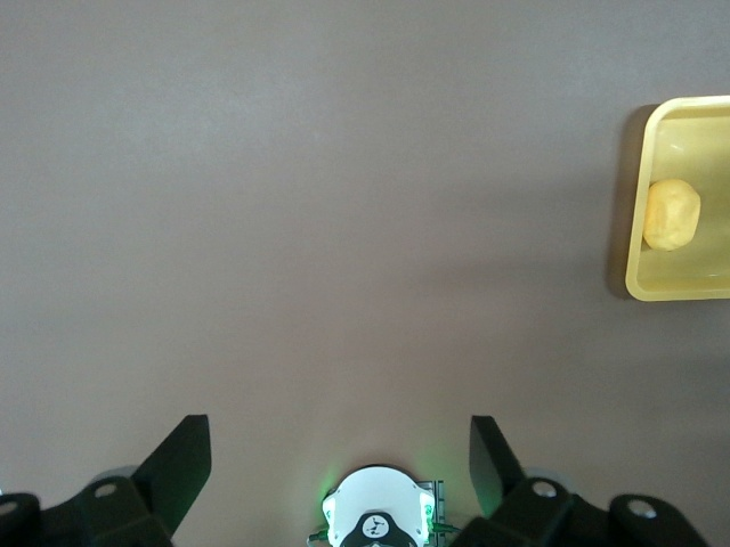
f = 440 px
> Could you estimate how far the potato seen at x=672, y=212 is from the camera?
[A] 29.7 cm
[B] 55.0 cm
B
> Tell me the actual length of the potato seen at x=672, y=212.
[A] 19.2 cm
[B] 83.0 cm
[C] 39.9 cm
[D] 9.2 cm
D
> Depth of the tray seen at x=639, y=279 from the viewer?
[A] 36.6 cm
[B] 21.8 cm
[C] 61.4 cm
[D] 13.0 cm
C
